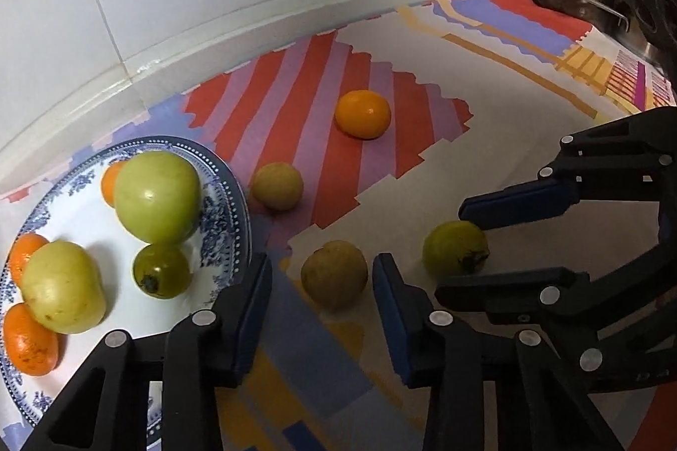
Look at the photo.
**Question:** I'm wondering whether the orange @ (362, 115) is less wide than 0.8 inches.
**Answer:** no

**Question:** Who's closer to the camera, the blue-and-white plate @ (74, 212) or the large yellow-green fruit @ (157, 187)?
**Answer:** the large yellow-green fruit

